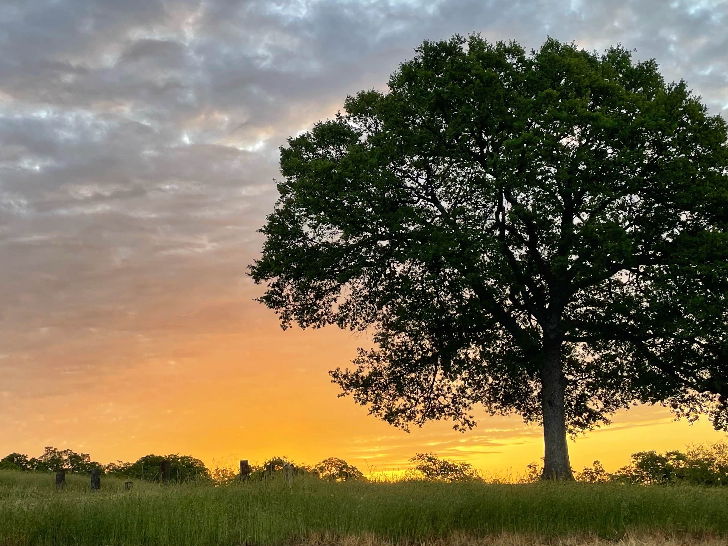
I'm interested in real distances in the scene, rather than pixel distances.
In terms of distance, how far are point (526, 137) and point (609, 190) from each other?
2.70 m

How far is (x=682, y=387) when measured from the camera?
24751 millimetres

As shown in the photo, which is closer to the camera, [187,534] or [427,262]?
[187,534]

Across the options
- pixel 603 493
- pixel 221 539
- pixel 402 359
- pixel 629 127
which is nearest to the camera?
pixel 221 539

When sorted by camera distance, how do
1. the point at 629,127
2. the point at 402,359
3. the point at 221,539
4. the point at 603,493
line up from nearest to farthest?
the point at 221,539, the point at 603,493, the point at 629,127, the point at 402,359

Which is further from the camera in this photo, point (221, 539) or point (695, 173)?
point (695, 173)

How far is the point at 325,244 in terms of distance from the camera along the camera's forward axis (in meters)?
25.1

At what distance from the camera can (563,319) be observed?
2489cm

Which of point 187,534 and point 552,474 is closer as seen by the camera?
point 187,534

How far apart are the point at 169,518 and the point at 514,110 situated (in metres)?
15.0

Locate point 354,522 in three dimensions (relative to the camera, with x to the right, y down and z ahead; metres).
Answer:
(-0.18, 4.26, 14.08)

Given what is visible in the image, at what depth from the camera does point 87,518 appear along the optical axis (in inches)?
532

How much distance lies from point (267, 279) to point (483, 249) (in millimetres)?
8056

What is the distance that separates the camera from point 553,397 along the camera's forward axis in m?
24.4

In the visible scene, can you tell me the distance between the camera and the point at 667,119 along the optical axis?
2321cm

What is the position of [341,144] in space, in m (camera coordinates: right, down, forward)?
(-0.74, -4.28, 26.57)

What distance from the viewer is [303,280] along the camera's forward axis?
25.8m

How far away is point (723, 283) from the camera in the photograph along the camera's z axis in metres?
22.1

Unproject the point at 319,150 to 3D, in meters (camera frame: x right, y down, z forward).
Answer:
(-1.49, -4.13, 26.74)

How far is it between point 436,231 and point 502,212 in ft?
9.49

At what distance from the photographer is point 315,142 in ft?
87.7

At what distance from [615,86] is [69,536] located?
60.2ft

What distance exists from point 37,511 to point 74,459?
1483 inches
